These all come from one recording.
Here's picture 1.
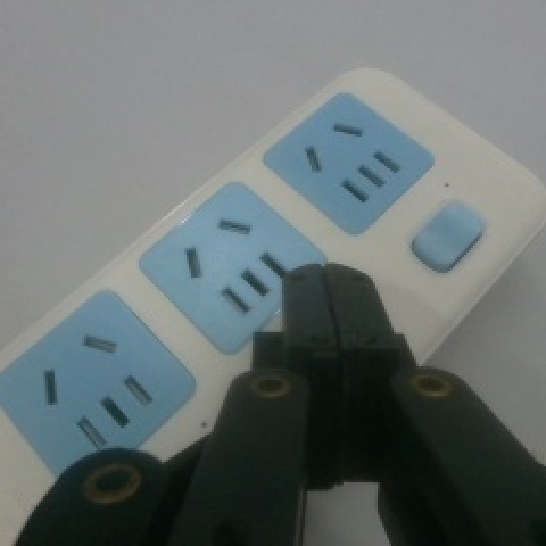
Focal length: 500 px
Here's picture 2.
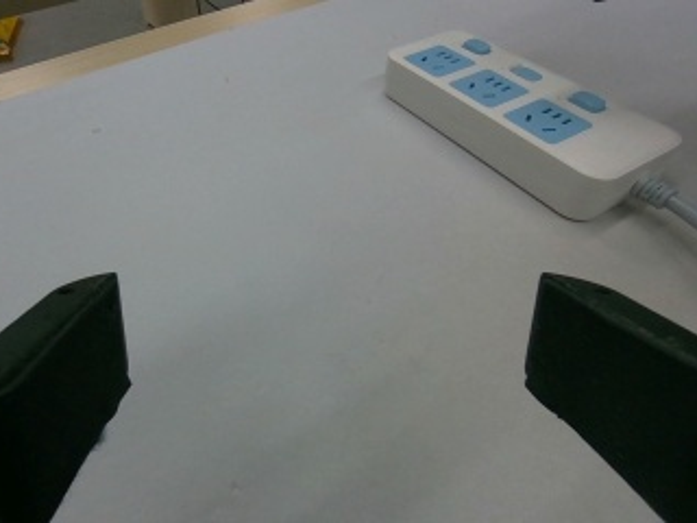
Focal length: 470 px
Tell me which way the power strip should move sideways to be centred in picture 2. left
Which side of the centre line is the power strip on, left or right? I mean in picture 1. left
